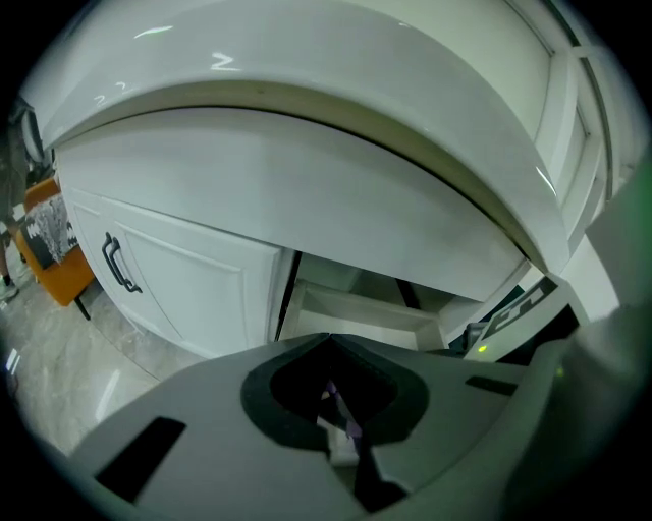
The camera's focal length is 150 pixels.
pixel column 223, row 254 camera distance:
12.3 cm.
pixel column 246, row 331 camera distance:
20.6 cm.
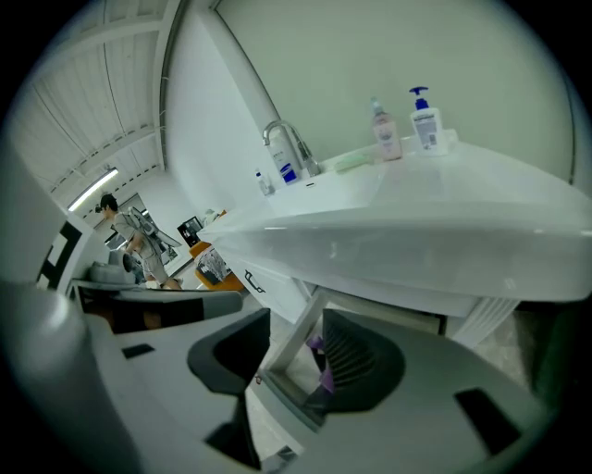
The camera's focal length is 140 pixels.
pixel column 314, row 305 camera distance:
29.8 cm.
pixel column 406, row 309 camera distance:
18.6 cm.
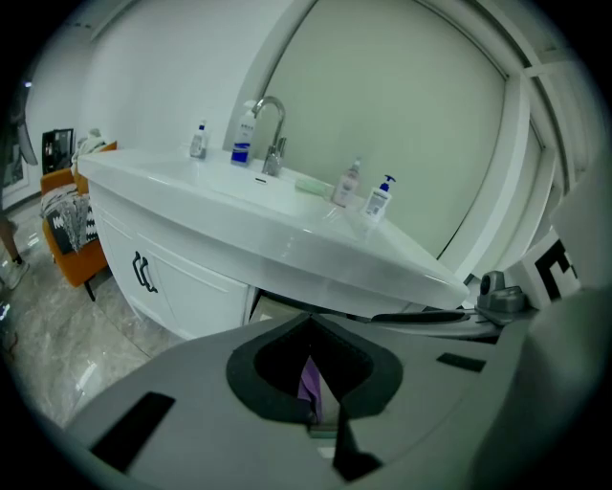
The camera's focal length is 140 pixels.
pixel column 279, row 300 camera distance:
30.6 cm.
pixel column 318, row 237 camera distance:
13.7 cm.
